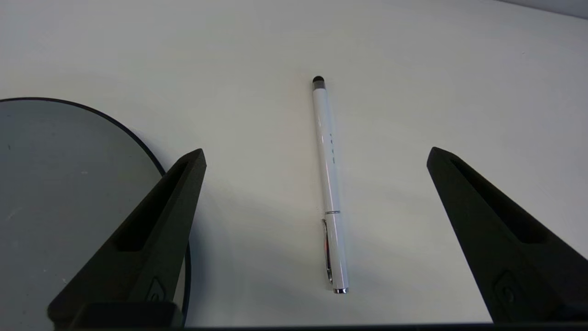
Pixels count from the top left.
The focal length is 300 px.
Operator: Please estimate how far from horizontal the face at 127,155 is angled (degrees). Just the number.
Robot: 28
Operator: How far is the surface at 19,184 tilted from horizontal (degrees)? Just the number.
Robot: 6
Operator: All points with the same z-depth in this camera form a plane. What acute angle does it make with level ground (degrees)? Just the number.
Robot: 13
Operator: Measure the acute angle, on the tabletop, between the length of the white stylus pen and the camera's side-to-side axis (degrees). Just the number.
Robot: 86
